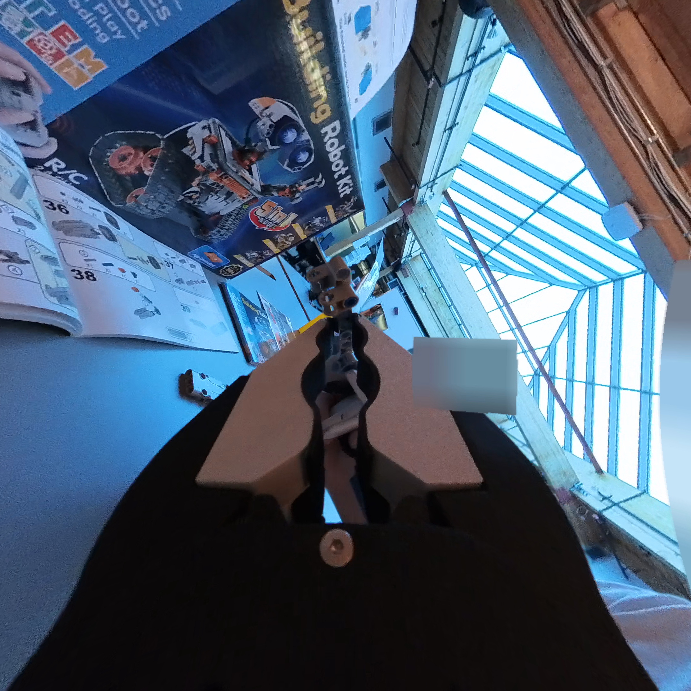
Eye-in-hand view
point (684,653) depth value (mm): 253
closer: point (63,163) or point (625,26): point (63,163)
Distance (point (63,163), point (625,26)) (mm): 3493
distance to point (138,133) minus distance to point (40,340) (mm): 47
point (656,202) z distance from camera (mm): 1992
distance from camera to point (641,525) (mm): 4504
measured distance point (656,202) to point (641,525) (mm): 5159
